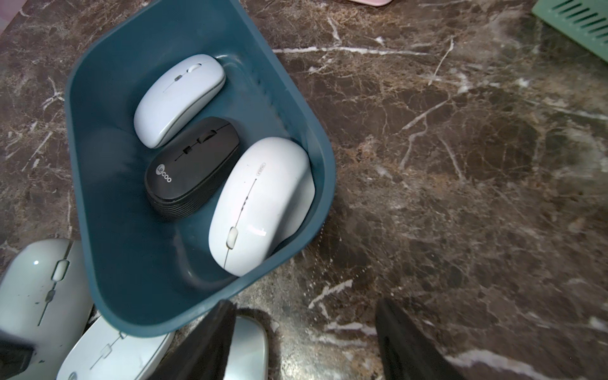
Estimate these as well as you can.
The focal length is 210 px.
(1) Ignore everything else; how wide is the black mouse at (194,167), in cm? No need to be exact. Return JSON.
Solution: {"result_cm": 6}
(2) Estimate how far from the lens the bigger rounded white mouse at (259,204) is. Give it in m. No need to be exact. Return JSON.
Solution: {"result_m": 0.16}
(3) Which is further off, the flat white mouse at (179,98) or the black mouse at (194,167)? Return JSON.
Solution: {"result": "flat white mouse"}
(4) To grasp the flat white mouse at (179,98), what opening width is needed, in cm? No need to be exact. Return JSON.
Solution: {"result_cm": 5}
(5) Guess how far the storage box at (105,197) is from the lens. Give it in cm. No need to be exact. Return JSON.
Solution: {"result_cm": 16}
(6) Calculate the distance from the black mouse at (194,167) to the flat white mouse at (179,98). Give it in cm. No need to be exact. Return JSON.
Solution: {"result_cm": 8}
